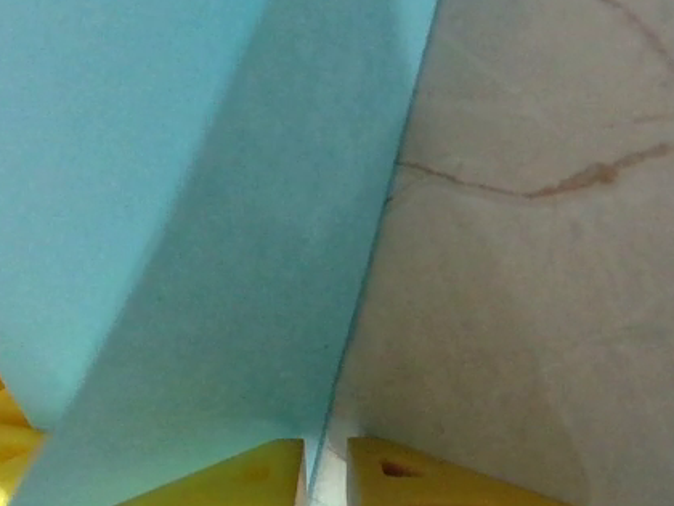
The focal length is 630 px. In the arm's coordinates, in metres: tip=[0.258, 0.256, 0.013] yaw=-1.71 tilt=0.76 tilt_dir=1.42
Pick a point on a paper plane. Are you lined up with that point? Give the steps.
Paper plane: at (132, 169)
Spot straight below the gripper: (343, 458)
Error right in the image ≈ -0.015 m
Error up in the image ≈ 0.048 m
Image right, in the arm's axes = (cos(yaw), sin(yaw)) = (cos(-1.71), sin(-1.71)) = (-0.139, -0.990)
Image up, in the arm's axes = (-sin(yaw), cos(yaw)) = (0.990, -0.139)
Move = error right × image right + error up × image up = -0.015 × (-0.139, -0.990) + 0.048 × (0.990, -0.139) = (0.050, 0.008) m
Goal = tip + move = (0.258, 0.256) + (0.050, 0.008) = (0.308, 0.264) m
Distance to move = √(0.050² + 0.008²) = 0.051 m
Lined up (within 0.02 m)? 0.051 ≥ 0.02, so no
